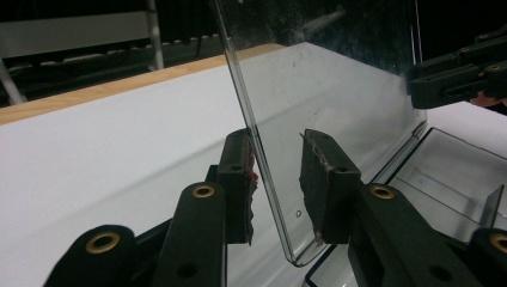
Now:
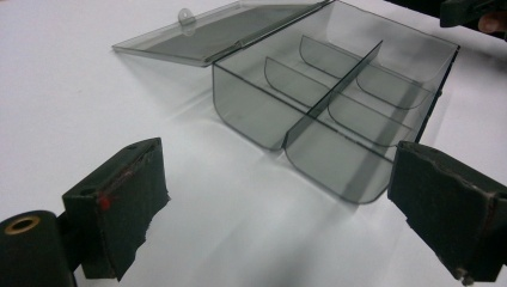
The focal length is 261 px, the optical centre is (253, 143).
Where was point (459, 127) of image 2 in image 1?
out of view
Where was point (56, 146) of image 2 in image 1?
out of view
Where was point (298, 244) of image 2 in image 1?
out of view
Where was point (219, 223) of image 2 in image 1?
out of view
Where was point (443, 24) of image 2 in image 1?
moved
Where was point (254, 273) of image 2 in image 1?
out of view
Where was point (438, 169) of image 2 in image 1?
on the gripper
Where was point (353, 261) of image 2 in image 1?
out of view
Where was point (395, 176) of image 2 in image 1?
on the gripper
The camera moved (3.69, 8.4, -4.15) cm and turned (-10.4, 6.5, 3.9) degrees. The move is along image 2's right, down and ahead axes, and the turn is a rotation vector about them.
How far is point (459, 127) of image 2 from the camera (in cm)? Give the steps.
Match in image 1: out of view, so can't triangulate
Estimated depth ≈ 22.3 cm
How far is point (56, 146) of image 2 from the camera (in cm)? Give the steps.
Match in image 1: out of view, so can't triangulate
Estimated depth ≈ 16.2 cm
